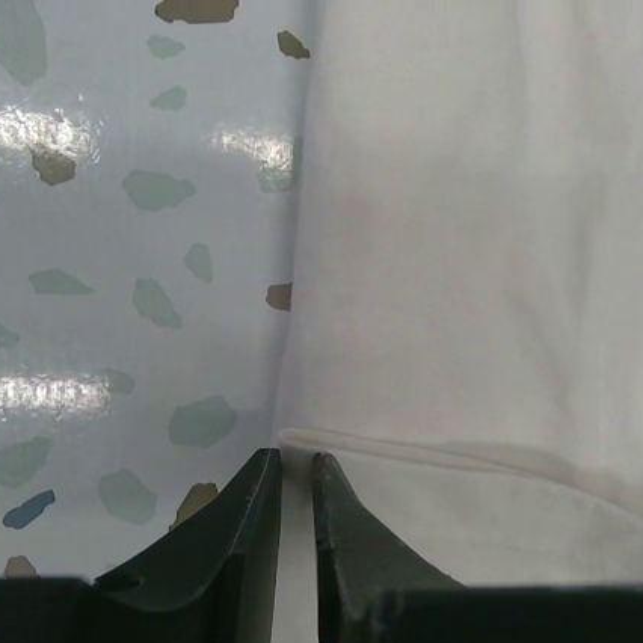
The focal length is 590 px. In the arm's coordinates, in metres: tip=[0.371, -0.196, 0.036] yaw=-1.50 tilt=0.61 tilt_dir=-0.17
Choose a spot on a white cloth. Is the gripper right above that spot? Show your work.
White cloth: at (545, 347)
Going straight down, the gripper lands at: (288, 441)
Error right in the picture: about 0.074 m
Error up in the picture: about 0.025 m
Picture right, in the arm's axes = (cos(yaw), sin(yaw)) = (cos(-1.50), sin(-1.50)) = (0.071, -0.997)
Picture up, in the arm's axes = (-sin(yaw), cos(yaw)) = (0.997, 0.071)
Move = error right * picture right + error up * picture up = 0.074 * (0.071, -0.997) + 0.025 * (0.997, 0.071) = (0.030, -0.072) m
Goal = tip + move = (0.371, -0.196) + (0.030, -0.072) = (0.401, -0.268) m
Distance to move = sqrt(0.030^2 + (-0.072)^2) = 0.078 m
Lined up (within 0.02 m)? 0.078 >= 0.02, so no
